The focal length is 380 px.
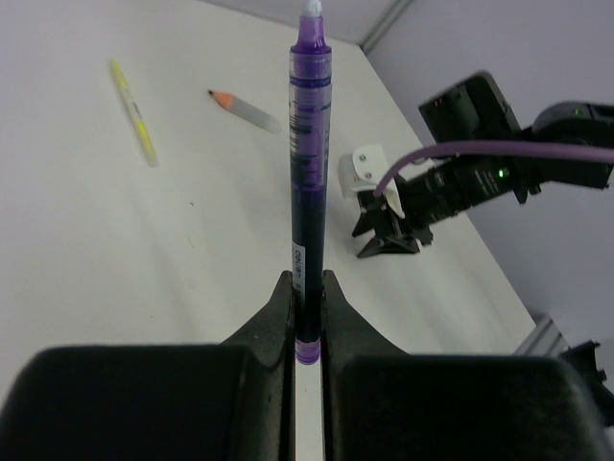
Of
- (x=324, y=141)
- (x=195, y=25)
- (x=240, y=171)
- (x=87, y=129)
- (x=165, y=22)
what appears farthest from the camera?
(x=195, y=25)

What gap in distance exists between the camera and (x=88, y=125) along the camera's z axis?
0.363m

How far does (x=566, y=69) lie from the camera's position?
26.00 inches

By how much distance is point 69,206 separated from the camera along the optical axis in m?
0.315

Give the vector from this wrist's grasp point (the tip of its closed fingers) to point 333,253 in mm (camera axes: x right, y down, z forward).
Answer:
(28, 8, 325)

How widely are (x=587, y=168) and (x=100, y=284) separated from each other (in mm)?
407

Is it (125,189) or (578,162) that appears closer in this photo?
(578,162)

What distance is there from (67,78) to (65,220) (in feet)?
0.542

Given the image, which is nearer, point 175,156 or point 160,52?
point 175,156

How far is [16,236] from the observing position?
0.925 feet

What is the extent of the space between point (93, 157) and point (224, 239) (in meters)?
0.144

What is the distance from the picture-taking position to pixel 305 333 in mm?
87

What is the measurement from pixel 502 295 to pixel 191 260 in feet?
1.873

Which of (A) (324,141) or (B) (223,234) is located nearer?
(A) (324,141)

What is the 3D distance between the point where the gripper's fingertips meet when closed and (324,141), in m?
0.071

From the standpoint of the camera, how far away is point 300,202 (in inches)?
3.95

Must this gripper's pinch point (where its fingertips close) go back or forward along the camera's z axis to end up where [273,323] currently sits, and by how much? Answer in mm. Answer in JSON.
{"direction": "back", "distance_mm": 56}

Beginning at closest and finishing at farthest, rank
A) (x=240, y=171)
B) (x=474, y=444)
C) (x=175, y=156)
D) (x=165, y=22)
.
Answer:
(x=474, y=444)
(x=175, y=156)
(x=240, y=171)
(x=165, y=22)

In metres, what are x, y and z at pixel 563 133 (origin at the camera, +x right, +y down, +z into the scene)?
(0.210, -0.082, 0.311)

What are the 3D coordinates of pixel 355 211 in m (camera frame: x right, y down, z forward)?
(0.062, -0.029, 0.543)

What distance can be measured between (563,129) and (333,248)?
0.270 metres

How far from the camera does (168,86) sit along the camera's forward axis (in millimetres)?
450

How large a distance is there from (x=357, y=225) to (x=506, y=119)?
21.2 cm

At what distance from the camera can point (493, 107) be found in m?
0.344

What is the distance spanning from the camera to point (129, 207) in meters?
0.346

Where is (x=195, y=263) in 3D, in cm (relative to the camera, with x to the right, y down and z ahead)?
(-11.1, 3.0, 35.8)

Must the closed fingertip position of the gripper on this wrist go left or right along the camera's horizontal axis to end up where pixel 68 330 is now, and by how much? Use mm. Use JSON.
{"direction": "left", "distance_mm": 177}
